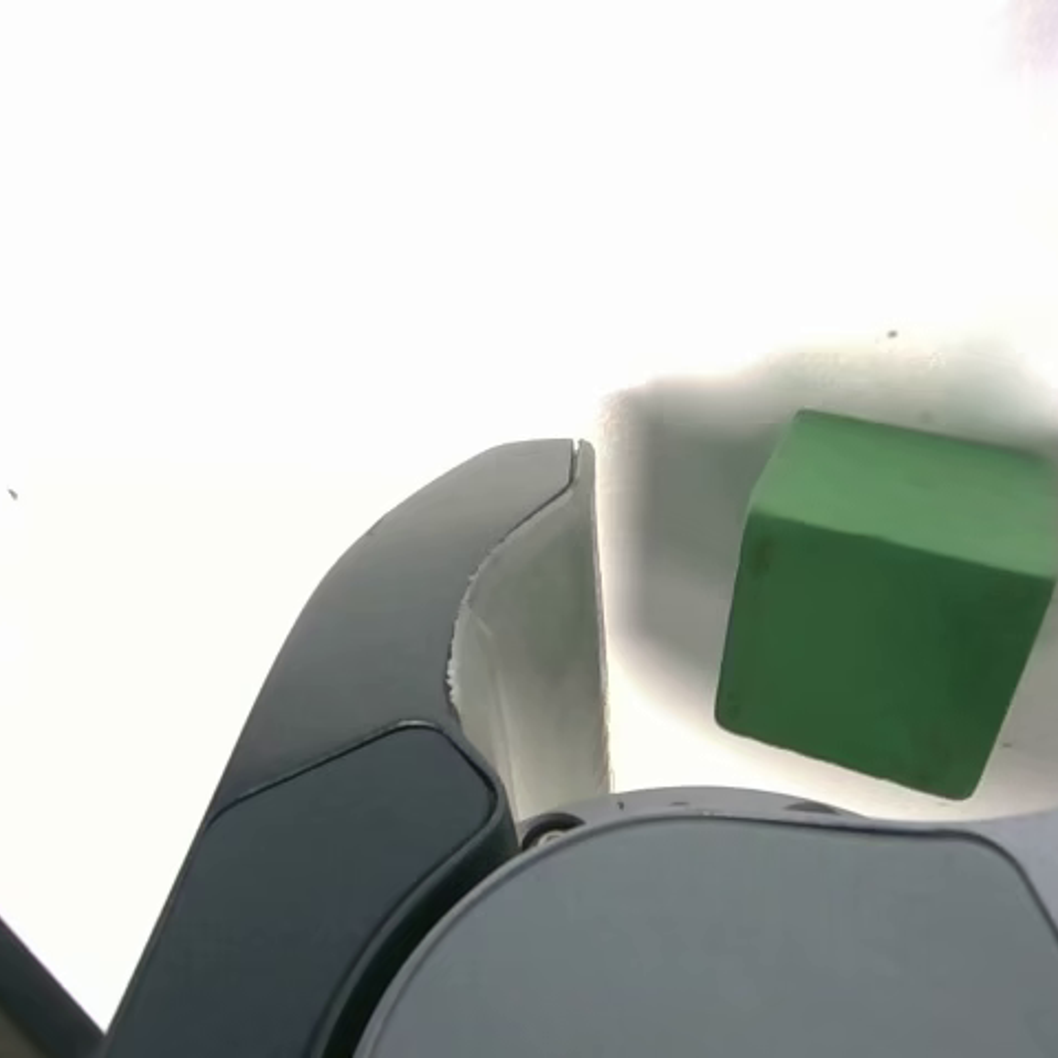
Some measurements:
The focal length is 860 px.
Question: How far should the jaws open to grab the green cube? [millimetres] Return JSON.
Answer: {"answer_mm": 39}

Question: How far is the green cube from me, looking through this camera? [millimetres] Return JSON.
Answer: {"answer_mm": 112}

